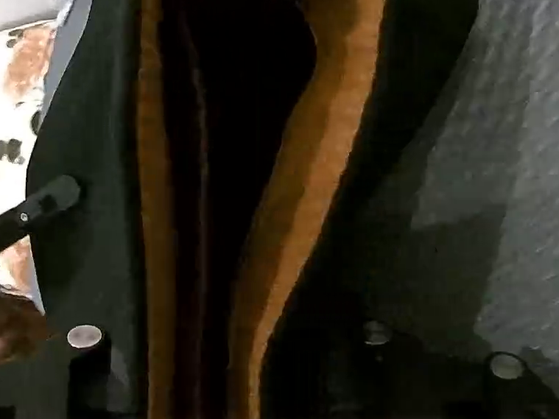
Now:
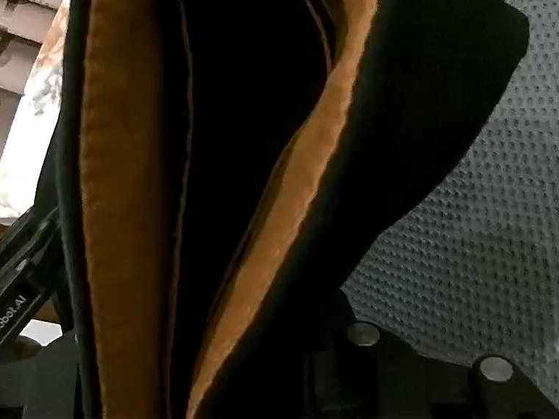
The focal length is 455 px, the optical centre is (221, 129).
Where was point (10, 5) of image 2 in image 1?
out of view
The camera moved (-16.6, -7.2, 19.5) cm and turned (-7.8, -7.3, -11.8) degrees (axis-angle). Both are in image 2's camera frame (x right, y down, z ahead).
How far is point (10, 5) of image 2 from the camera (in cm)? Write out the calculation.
Same point in image 1: out of view, so can't triangulate
Estimated depth ≈ 93.3 cm
